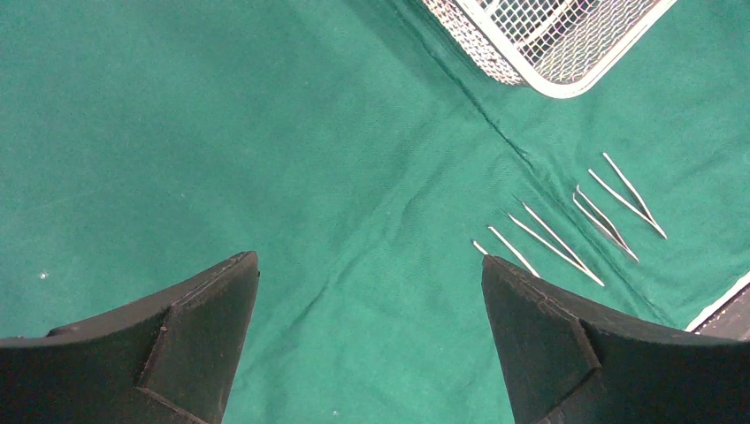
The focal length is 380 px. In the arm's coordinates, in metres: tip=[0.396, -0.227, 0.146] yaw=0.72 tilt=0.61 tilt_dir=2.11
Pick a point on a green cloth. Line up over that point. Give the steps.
Green cloth: at (290, 130)
Where the gripper would land: (349, 191)
Offset right in the picture: about -0.037 m
Offset up in the picture: about 0.042 m
Picture right, in the arm's axes = (cos(yaw), sin(yaw)) = (cos(0.72), sin(0.72)) = (0.752, 0.659)
Picture up, in the arm's axes = (-sin(yaw), cos(yaw)) = (-0.659, 0.752)
Move = offset right * picture right + offset up * picture up = -0.037 * (0.752, 0.659) + 0.042 * (-0.659, 0.752) = (-0.056, 0.007) m
Target = tip + move = (0.396, -0.227) + (-0.056, 0.007) = (0.340, -0.220) m
Distance to move = sqrt((-0.056)^2 + 0.007^2) = 0.056 m
Lined up before the move (within 0.02 m)? 0.056 >= 0.02, so no
